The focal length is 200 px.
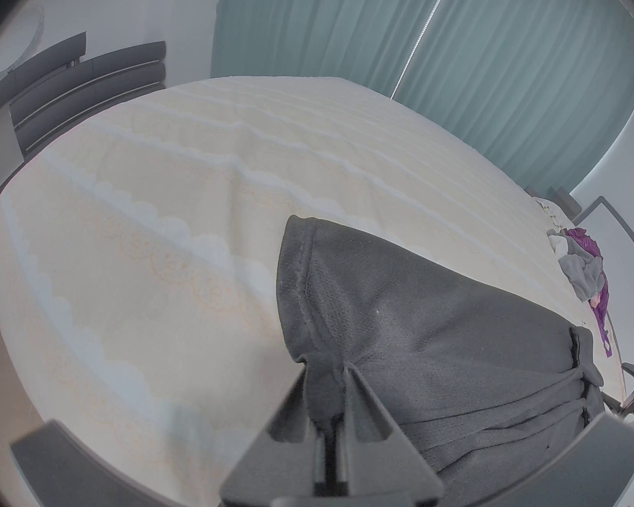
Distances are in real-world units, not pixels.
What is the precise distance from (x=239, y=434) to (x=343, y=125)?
36.8cm

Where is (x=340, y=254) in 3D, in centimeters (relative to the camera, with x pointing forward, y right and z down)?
(11.8, 1.4, 0.1)

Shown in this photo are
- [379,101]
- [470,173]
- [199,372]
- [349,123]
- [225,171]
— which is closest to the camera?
[199,372]

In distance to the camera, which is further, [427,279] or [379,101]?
[379,101]

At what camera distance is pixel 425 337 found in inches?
4.12

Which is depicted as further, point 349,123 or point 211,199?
point 349,123

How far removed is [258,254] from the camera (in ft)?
0.37

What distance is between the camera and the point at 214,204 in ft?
0.41

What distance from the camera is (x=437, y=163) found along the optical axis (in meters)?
0.33

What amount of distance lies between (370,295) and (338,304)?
21 mm

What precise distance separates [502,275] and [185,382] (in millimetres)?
293

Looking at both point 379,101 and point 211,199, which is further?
point 379,101

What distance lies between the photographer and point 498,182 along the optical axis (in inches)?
20.84

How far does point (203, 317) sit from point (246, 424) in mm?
51

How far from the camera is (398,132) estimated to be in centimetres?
37.8

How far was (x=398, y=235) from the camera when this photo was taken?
15.5 centimetres

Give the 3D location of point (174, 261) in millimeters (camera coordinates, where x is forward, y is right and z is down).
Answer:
(97, -79, 4)

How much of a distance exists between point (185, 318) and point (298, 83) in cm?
66.7

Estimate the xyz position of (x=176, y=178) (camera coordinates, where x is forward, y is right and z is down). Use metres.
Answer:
(0.130, -0.108, -0.058)

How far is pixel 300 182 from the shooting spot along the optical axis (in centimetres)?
16.2

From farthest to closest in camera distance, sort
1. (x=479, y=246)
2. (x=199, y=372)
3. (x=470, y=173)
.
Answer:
(x=470, y=173) → (x=479, y=246) → (x=199, y=372)

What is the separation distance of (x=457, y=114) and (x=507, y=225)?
1.32m

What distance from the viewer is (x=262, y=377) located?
0.08 m
